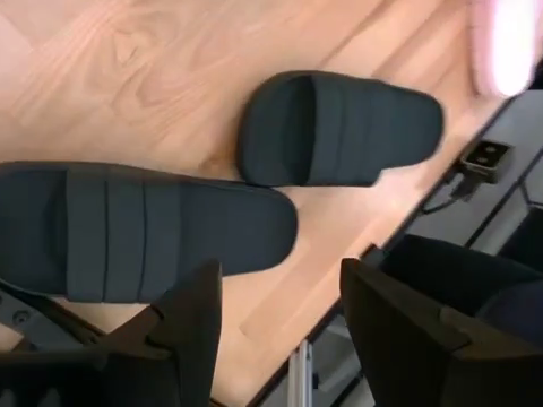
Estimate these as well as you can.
Side to side, the width of the black slide at (334, 128) is about 0.088 m.
Of the strap at (161, 191) and the black slide at (334, 128), the one sitting further away is the black slide.
